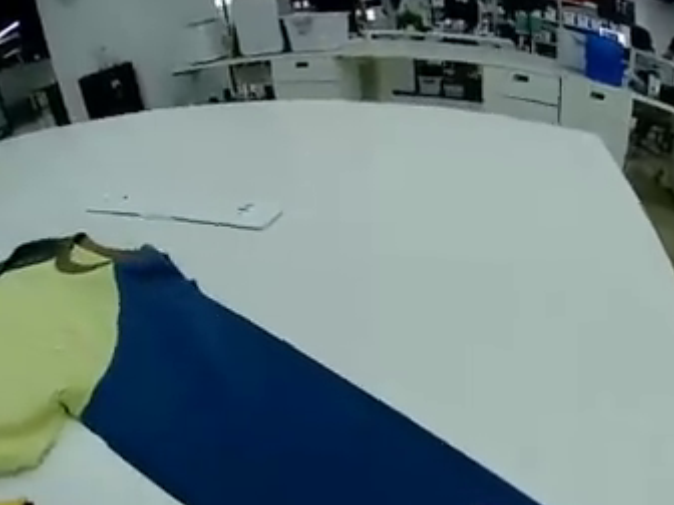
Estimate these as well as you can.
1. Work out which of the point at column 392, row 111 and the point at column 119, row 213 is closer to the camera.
the point at column 119, row 213
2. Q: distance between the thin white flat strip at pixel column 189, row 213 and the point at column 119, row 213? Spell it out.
twelve centimetres
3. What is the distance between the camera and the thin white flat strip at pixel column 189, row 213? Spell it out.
forty-eight centimetres
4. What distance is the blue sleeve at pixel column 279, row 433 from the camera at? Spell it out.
twenty-two centimetres
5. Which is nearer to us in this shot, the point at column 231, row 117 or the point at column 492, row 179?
the point at column 492, row 179
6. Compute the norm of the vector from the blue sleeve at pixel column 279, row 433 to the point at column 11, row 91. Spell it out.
six hundred six centimetres
